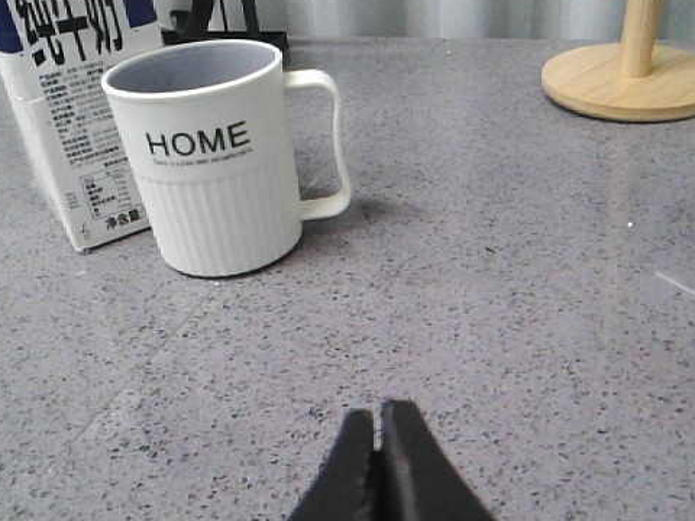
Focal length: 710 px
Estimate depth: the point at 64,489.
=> approx. 9.6 inches
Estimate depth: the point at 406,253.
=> approx. 13.9 inches
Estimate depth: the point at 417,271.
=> approx. 13.3 inches
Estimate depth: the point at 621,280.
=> approx. 12.3 inches
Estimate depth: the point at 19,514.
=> approx. 9.4 inches
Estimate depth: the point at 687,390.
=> approx. 9.9 inches
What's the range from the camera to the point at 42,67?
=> approx. 13.2 inches
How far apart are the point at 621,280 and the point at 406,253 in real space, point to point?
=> approx. 4.0 inches
